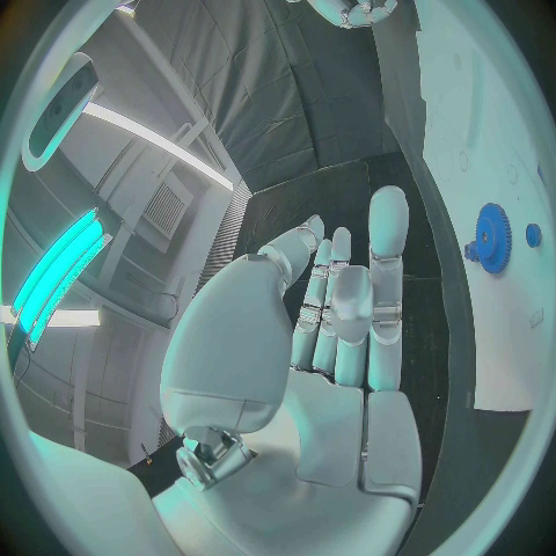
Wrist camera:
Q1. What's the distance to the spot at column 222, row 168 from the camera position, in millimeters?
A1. Close to 2081 millimeters.

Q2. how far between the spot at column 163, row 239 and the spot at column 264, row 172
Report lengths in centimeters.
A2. About 127.9 centimeters, straight-line.

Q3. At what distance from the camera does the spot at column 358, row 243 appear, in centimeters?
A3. The depth is 75.9 centimeters.

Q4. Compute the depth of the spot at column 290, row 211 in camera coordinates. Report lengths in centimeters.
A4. Roughly 108.5 centimeters.

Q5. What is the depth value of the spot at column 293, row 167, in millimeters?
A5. 1178 millimeters from the camera.

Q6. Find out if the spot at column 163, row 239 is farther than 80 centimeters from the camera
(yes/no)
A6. yes

